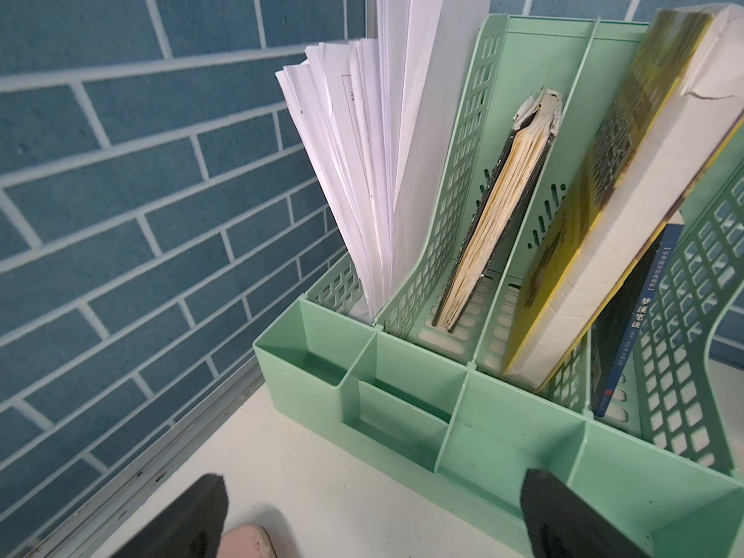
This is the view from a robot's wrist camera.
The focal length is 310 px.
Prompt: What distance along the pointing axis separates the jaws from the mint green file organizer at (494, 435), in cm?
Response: About 12.1 cm

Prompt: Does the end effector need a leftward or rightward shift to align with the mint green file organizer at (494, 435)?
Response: Right

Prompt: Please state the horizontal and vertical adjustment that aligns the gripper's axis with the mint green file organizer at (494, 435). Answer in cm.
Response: Right: 10.0 cm and down: 12.3 cm

